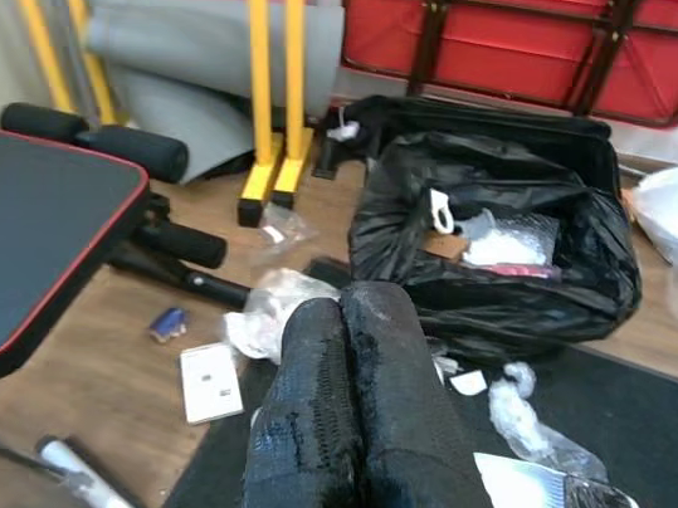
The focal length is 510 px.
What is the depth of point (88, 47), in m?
1.006
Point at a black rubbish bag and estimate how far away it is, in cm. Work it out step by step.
Position in the image: (493, 318)
Opposite edges: (350, 232), (634, 256)
Size in the image = sqrt((634 - 350)^2 + (256 - 232)^2) = 285 px
Actual size: about 45.6 cm
Depth = focal length * actual size / size in the image = 510 * 45.6 / 285 = 81.6 cm
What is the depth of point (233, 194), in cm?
116.4
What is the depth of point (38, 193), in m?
0.530
